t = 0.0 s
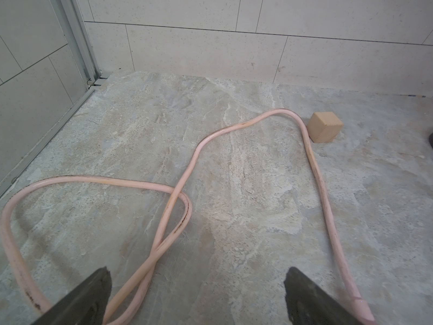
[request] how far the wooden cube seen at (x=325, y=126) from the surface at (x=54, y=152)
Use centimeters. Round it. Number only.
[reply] 35
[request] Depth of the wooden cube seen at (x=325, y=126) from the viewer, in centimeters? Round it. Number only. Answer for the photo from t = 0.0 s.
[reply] 26
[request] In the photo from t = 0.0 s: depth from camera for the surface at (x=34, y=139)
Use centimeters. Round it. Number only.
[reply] 25
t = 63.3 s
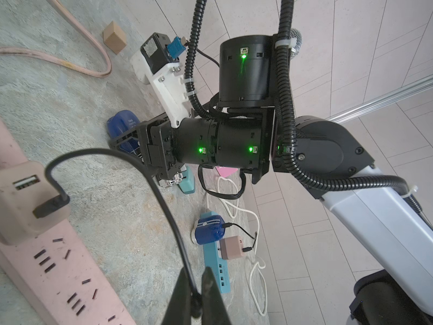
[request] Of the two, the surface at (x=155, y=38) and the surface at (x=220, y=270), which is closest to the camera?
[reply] surface at (x=155, y=38)
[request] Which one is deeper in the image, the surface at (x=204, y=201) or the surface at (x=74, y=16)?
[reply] surface at (x=204, y=201)
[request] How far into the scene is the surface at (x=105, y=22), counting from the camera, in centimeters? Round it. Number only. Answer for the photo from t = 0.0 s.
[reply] 33
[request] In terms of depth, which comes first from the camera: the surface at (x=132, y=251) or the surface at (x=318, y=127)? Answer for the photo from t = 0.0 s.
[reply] surface at (x=132, y=251)
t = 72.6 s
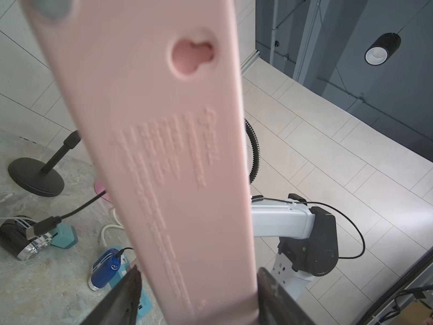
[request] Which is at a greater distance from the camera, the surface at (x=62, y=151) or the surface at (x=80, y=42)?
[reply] surface at (x=62, y=151)
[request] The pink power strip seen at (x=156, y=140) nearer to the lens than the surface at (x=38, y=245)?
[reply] yes
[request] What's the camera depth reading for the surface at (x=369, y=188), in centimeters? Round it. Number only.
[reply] 78
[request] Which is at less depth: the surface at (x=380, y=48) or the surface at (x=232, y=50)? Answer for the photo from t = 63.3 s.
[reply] surface at (x=232, y=50)
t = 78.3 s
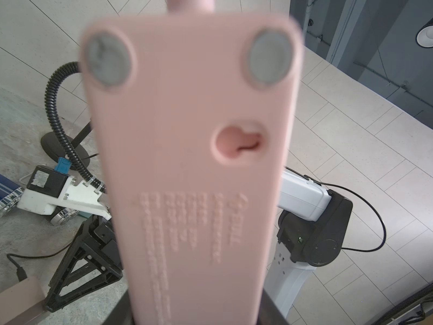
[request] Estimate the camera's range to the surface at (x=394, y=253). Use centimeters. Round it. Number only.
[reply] 69
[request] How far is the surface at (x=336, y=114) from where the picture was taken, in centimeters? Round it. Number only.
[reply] 85
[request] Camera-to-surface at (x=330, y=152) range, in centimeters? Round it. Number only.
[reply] 82
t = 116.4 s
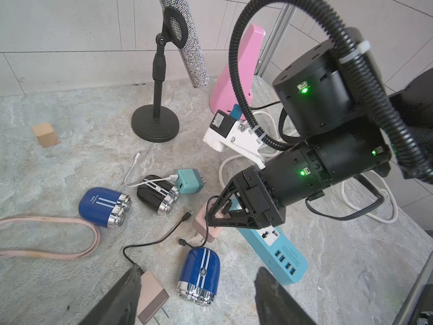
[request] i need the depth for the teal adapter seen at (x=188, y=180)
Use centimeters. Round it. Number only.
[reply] 34
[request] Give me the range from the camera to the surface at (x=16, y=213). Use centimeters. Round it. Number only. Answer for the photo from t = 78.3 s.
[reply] 25
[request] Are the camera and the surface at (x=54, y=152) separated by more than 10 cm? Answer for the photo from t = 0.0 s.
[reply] yes
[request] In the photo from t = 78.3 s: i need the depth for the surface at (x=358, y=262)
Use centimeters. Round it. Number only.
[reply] 72
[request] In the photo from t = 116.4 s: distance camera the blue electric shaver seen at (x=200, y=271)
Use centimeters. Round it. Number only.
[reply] 26
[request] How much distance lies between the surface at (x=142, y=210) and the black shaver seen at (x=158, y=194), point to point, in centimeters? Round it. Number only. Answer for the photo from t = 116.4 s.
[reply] 4
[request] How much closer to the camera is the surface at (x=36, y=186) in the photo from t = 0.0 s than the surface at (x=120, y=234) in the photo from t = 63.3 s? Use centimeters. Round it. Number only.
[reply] 5
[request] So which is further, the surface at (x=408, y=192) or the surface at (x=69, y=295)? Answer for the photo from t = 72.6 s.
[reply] surface at (x=408, y=192)
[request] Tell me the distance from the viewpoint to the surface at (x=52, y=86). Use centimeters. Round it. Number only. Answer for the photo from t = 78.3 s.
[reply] 19
